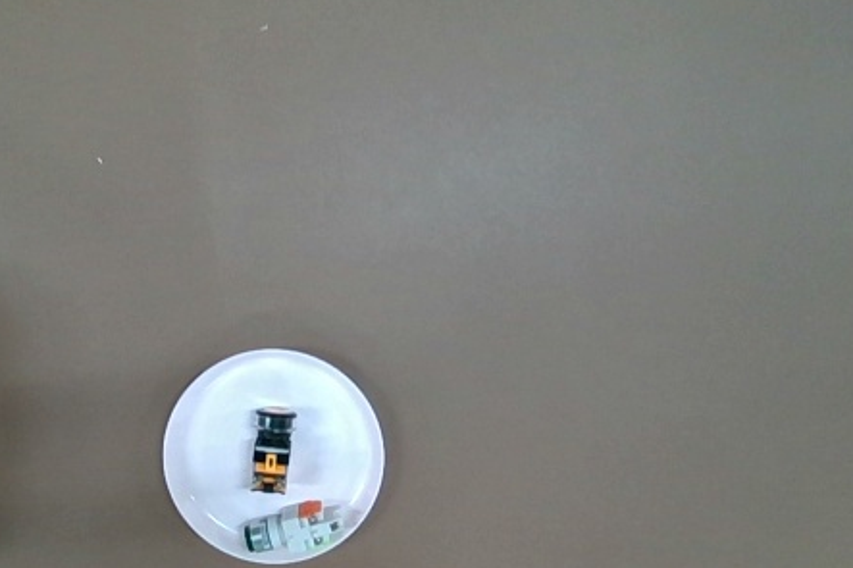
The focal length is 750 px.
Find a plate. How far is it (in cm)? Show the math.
Pixel: (337, 466)
Edge pixels: (164, 456), (384, 456)
Span in pixels = 384 - 164 = 220 px
Actual span ≈ 18.4 cm
Depth = focal length · actual span / span in pixels = 750 · 18.4 / 220 = 62.7 cm
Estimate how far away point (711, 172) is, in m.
0.592
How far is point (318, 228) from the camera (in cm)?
60.4
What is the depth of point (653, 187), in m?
0.595
